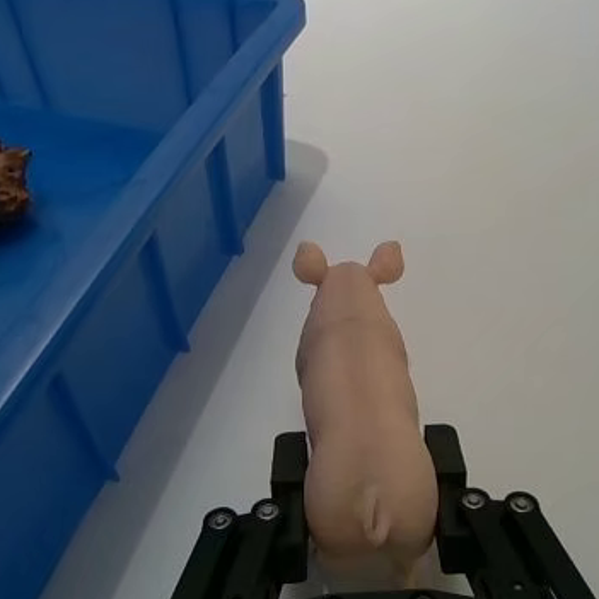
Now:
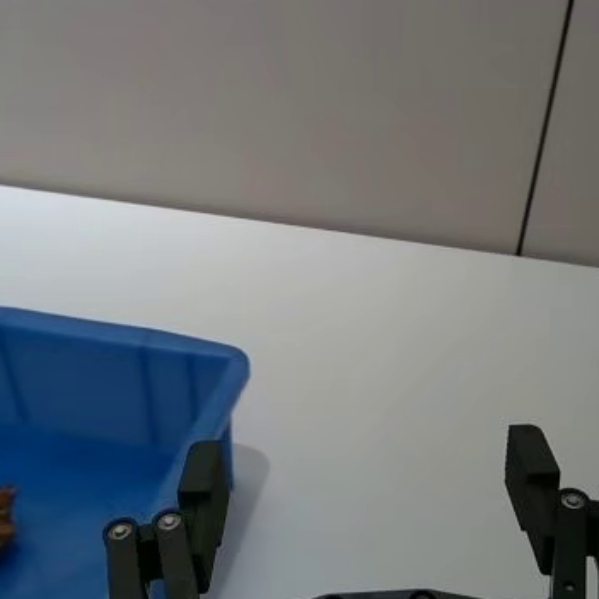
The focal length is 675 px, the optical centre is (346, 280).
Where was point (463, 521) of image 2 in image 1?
[558, 229]
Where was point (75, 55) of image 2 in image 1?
out of view
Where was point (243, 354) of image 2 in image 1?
out of view
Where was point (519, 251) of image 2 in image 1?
out of view
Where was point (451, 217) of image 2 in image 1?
out of view
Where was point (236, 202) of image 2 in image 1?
out of view
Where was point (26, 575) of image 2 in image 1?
[46, 250]
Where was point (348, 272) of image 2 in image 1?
out of view
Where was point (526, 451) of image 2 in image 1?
on the gripper
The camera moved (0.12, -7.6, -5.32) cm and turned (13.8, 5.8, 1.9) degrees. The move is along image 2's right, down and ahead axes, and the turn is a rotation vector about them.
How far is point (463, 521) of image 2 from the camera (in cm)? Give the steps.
In image 1: (558, 229)
Lens distortion: small
Without the rotation = (558, 229) rotated by (-13.8, -5.8, -1.9) degrees = (487, 386)
Parallax in y = 386 - 521 = -135 px
Pixels from centre = 386 - 280 = 106 px
Depth = (focal length * move down - pixels from centre * move ahead) / parallax = (675 * (-7.6) - 106 * (-5.32)) / (-135) = (-5130 - (-563.92)) / (-135) = -4566.08 / (-135) = 33.8 cm
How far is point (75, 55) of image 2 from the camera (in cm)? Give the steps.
In image 1: out of view, so can't triangulate
Depth ~ 53.3 cm
